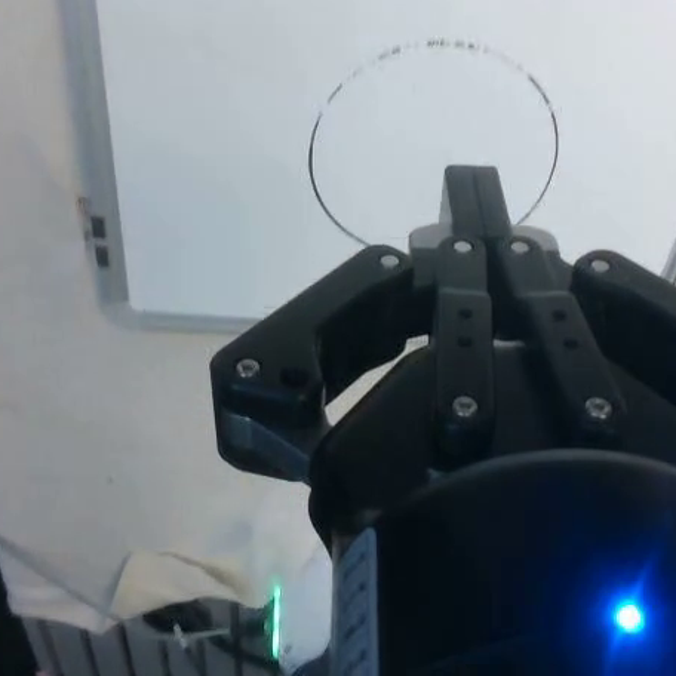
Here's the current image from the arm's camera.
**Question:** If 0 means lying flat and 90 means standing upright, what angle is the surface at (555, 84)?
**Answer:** 0°

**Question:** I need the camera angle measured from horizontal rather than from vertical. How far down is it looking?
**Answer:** 46°

